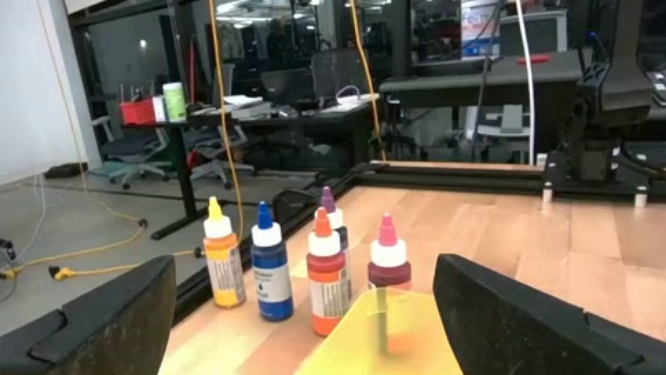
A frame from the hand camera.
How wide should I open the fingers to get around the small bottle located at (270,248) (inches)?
About 1.4 in.
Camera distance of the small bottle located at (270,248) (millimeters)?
About 436 mm.
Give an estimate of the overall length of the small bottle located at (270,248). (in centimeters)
About 12.3 cm.
